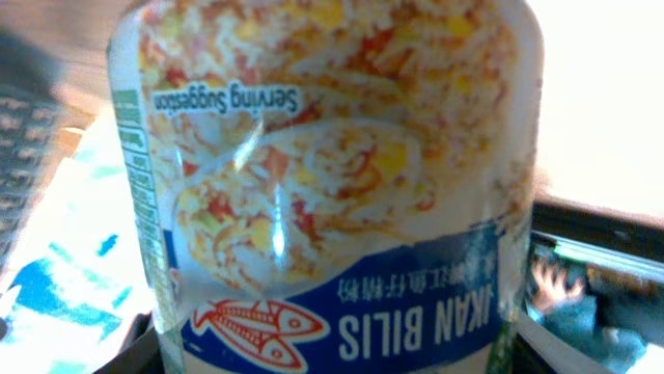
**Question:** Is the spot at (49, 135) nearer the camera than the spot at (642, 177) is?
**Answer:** Nope

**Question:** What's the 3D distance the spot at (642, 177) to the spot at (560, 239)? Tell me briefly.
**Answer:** Roughly 8.7 centimetres in a straight line.

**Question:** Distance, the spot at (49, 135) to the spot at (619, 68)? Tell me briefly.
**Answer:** Just about 45.7 centimetres.

